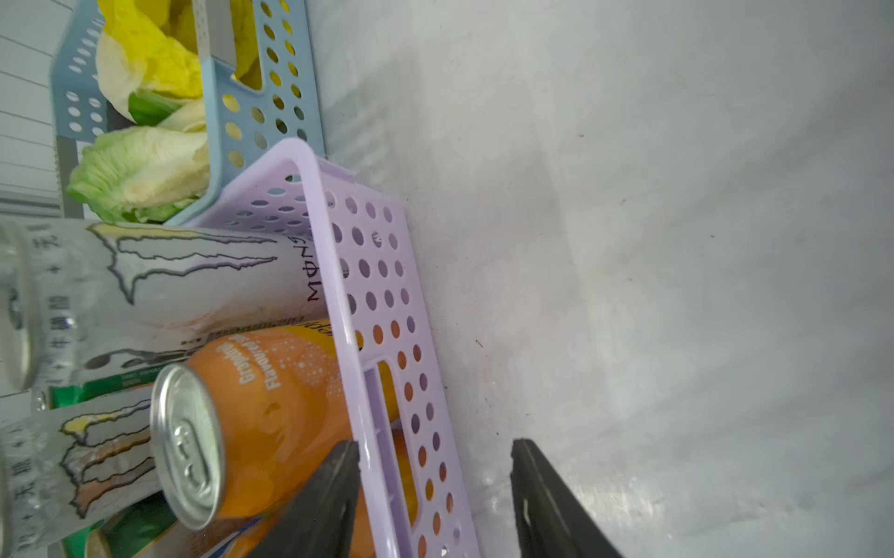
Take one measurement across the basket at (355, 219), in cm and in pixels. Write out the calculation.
True span: about 20.5 cm
Opposite edges: (260, 157), (473, 527)
Span in pixels = sqrt((473 - 260)^2 + (527 - 157)^2) = 427 px
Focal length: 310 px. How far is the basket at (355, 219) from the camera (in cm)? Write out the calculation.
Distance = focal length * true span / span in pixels = 310 * 20.5 / 427 = 14.9 cm
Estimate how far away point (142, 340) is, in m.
0.115
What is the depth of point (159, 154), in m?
0.201
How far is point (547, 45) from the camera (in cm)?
15.3
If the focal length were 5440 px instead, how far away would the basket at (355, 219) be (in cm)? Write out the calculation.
Distance = focal length * true span / span in pixels = 5440 * 20.5 / 427 = 261.2 cm
